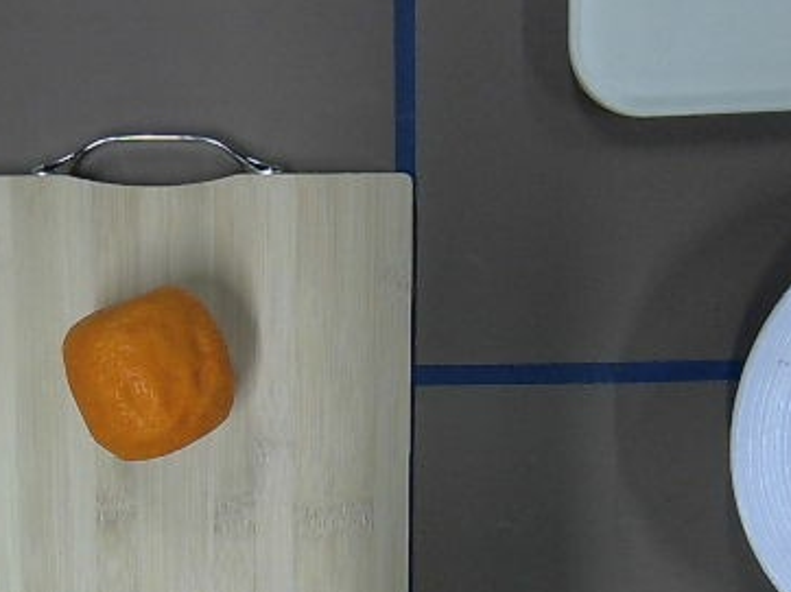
If this photo were flipped upside down, would the metal handle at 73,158 appear above the orange at 151,381?
[A] no [B] yes
-> [A]
After a quarter turn to the right, which edge would the metal handle be closer to, the top or bottom?
[A] bottom [B] top
-> [B]
Which of the image's two halves, left or right, should you print if you want the metal handle out of the print?
[A] right [B] left
-> [A]
If the image were displayed upside down on a monitor, which of the orange at 151,381 or the metal handle would a viewer see further up the screen?
[A] the metal handle [B] the orange
-> [B]
